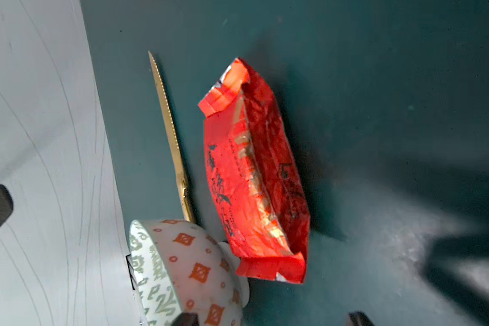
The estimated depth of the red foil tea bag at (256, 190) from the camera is 12.3 cm.
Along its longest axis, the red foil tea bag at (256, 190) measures 9.4 cm.
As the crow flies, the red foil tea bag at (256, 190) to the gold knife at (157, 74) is 18.2 cm.
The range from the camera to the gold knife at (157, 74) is 25.5 cm.
